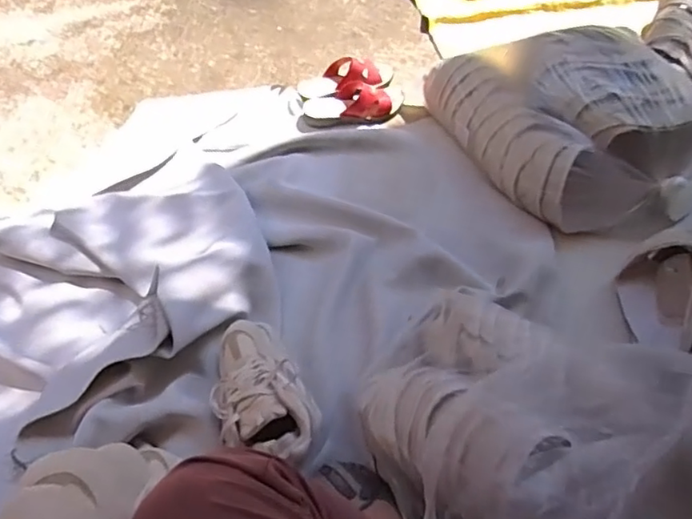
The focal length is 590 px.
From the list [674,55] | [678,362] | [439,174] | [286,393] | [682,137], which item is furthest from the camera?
[674,55]

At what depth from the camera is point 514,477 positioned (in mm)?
663

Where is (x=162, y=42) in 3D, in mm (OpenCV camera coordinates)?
(-485, -575, 1528)

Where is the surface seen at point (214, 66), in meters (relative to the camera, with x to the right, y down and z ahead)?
(-0.331, -0.488, 1.457)

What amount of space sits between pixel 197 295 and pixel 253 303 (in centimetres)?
12.1

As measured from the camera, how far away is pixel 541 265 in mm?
1024

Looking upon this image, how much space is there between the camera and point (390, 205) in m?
1.151

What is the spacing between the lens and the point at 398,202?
3.787 ft

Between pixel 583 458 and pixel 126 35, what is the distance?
1484mm

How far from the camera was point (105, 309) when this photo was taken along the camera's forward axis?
1065 mm

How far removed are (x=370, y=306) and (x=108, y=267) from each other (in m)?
0.462

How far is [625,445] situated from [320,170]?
2.456 ft

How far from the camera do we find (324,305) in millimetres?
1025

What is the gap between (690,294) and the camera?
929 millimetres

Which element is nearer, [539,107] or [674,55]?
[539,107]

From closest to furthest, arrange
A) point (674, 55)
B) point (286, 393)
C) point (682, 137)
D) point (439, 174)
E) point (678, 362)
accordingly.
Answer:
point (678, 362) → point (286, 393) → point (682, 137) → point (439, 174) → point (674, 55)

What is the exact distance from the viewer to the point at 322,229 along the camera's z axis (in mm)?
1108

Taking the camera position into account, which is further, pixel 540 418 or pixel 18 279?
pixel 18 279

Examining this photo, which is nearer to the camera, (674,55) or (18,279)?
(18,279)

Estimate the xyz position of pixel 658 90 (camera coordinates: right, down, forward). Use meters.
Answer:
(0.578, -0.313, 1.039)

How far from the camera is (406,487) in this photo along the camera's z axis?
2.517 feet

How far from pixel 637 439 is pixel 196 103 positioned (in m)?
1.113

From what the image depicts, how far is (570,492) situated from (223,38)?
1353 mm
